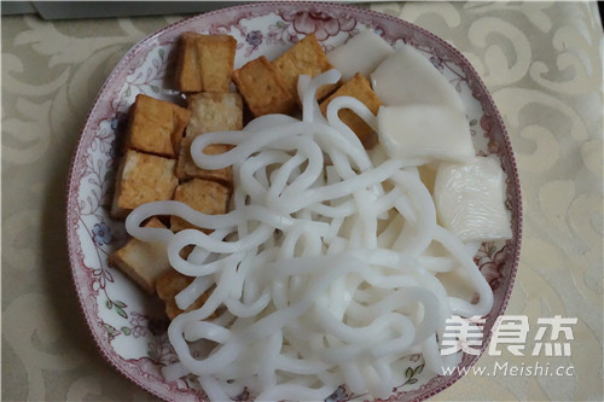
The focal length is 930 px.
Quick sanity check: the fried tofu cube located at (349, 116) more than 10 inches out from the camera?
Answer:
Yes.
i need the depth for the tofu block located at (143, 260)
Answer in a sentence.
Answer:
The tofu block located at (143, 260) has a depth from the camera of 16.9 inches.
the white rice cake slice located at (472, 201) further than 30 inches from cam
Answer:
No.
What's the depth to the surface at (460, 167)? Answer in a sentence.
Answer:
The z-distance from the camera to the surface at (460, 167) is 17.2 inches.
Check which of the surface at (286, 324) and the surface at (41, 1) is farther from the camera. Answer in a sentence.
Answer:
Between the surface at (286, 324) and the surface at (41, 1), the more distant from the lens is the surface at (41, 1).
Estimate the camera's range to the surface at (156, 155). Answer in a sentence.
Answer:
The scene depth at the surface at (156, 155) is 17.7 inches.
